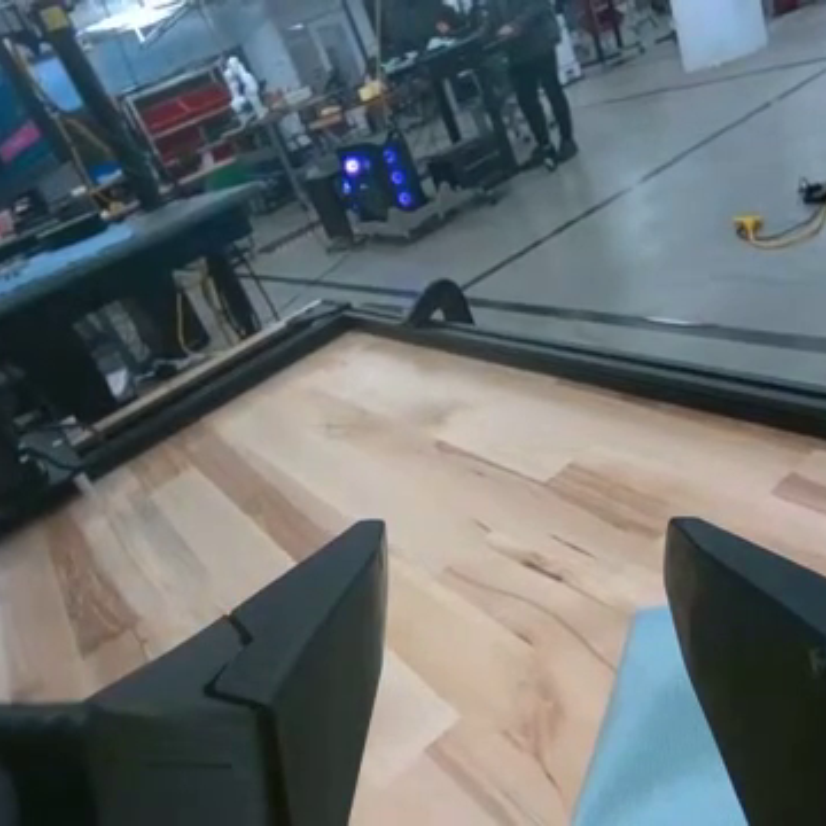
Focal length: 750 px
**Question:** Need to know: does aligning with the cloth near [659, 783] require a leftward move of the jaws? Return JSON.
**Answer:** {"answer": false}

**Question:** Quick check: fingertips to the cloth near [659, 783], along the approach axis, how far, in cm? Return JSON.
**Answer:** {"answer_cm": 9}

